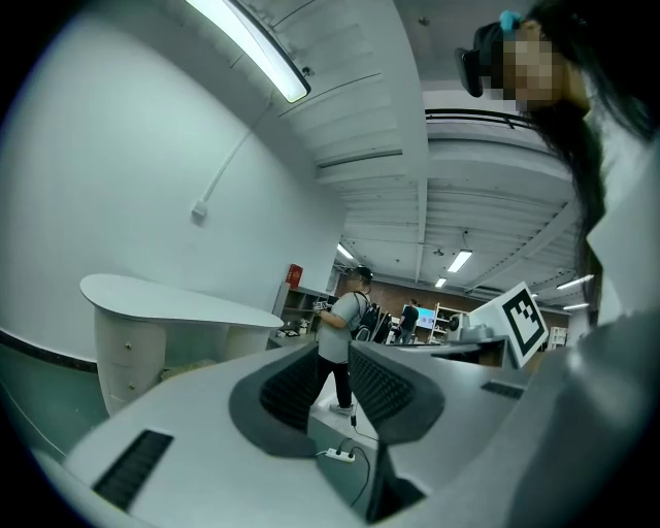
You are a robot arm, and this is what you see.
Operator: Checking: how far is the spot at x=292, y=390 from my camera right now? Answer in a sentence.
Robot: Its depth is about 7.6 cm.
Operator: distance from camera to the spot at x=284, y=367? Tell me briefly.
Robot: Close to 7.2 cm.
Operator: What depth would a depth sensor at the camera report for the spot at x=230, y=368? Tell me briefly.
Robot: Roughly 6.4 cm from the viewpoint.
Operator: how far is it the spot at x=266, y=386 to the spot at x=285, y=402
Tell me briefly.
Robot: roughly 2.3 cm
Operator: How far is the spot at x=278, y=393 from me, looking through this camera? Answer in a sentence.
Robot: I'd estimate 6.5 cm.
Operator: What's the camera's distance to the spot at x=285, y=402? Answer in a sentence.
Robot: It's 6.8 cm away.
Operator: Give the 3D distance separating the spot at x=284, y=367 and the spot at x=292, y=390. Answer in a sentence.
Robot: It's about 2.0 cm.
Operator: Measure the spot at x=237, y=368 to the spot at x=278, y=393, straight line. Tell me briefly.
Robot: Around 2.5 cm.
